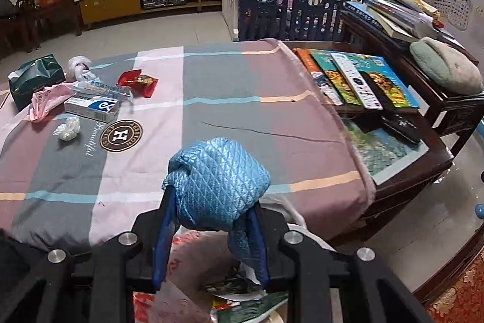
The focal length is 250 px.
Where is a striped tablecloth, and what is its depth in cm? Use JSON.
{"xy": [215, 95], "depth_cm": 49.9}
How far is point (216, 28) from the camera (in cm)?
199.4
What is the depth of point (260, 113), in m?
0.46
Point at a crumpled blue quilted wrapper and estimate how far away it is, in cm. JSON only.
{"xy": [219, 182], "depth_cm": 10.7}
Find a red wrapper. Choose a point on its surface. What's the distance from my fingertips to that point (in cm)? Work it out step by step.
Where the fingertips would meet: at (214, 197), depth: about 12.9 cm
Red wrapper: at (138, 81), depth: about 49.4 cm
Ahead = object depth - fingertip depth = 49.4 - 12.9 = 36.5 cm
Right of the fingertips: about -15.7 cm
Down from the fingertips: about -13.8 cm
Straight-line distance = sqrt(ahead^2 + right^2 + down^2) = sqrt(36.5^2 + (-15.7)^2 + (-13.8)^2) = 42.1 cm
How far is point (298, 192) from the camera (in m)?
0.33
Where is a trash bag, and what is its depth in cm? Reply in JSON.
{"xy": [175, 318], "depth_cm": 27.1}
